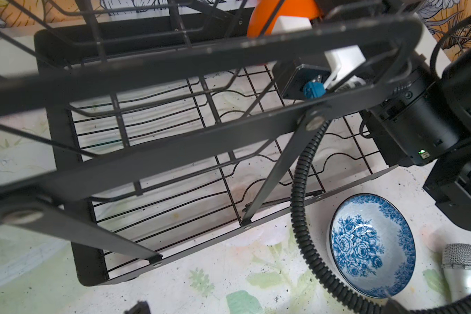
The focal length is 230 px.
Input: Which side of the image centre is crowded by the silver microphone, right or left?
Output: right
Input: If this picture were projected onto a screen, which side would the silver microphone be on for the audience in front: right or left?
Output: right
